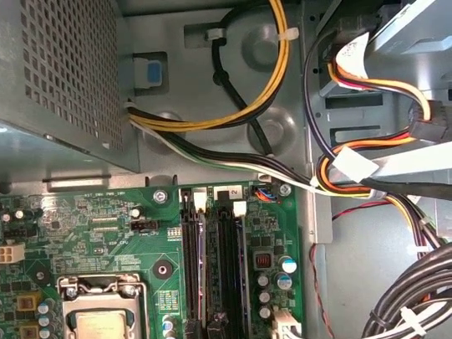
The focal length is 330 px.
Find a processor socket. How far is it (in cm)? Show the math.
Location: (102, 305)
Opposite edges: (64, 328), (141, 319)
Span in the image = sqrt((141 - 64)^2 + (328 - 319)^2) = 78 px
Real span: about 4.6 cm
Depth = focal length * real span / span in the image = 330 * 4.6 / 78 = 19.5 cm
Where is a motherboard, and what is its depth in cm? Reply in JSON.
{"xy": [43, 289], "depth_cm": 20.0}
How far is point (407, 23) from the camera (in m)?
0.11
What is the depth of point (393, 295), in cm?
14.4
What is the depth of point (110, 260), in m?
0.20
